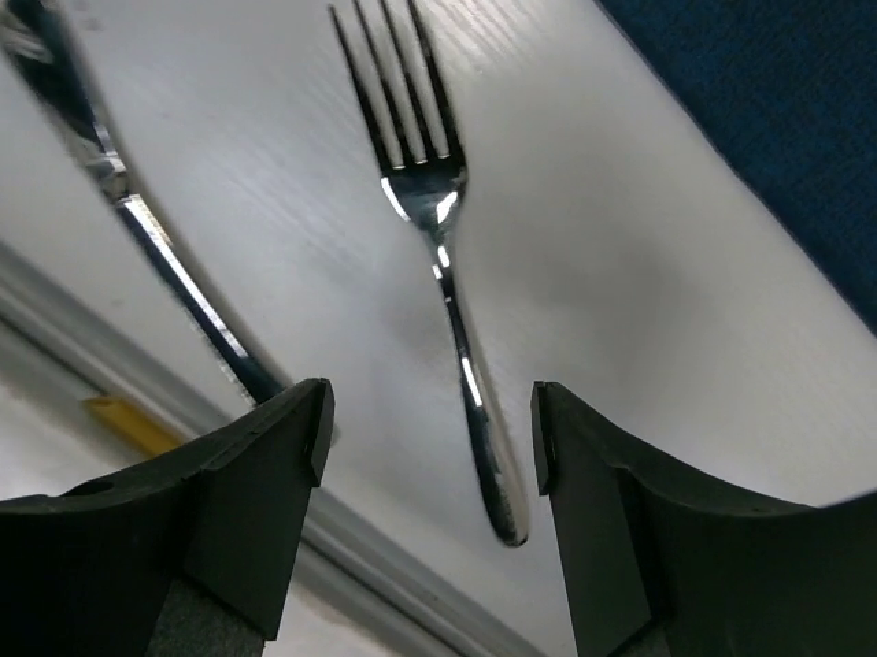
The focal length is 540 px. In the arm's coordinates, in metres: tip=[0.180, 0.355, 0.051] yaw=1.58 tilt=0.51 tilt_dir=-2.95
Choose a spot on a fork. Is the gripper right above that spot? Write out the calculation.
Fork: pixel (425, 190)
Going straight down, the gripper lands at: (445, 343)
Error right in the image ≈ -0.006 m
Error up in the image ≈ 0.051 m
Image right, in the arm's axes = (cos(yaw), sin(yaw)) = (cos(1.58), sin(1.58)) = (-0.009, 1.000)
Image up, in the arm's axes = (-sin(yaw), cos(yaw)) = (-1.000, -0.009)
Move = error right * image right + error up * image up = -0.006 * (-0.009, 1.000) + 0.051 * (-1.000, -0.009) = (-0.051, -0.006) m
New position = tip + move = (0.180, 0.355) + (-0.051, -0.006) = (0.129, 0.349) m
Length of the move = sqrt((-0.051)^2 + (-0.006)^2) = 0.051 m
Lined up (within 0.02 m)? 0.051 >= 0.02, so no
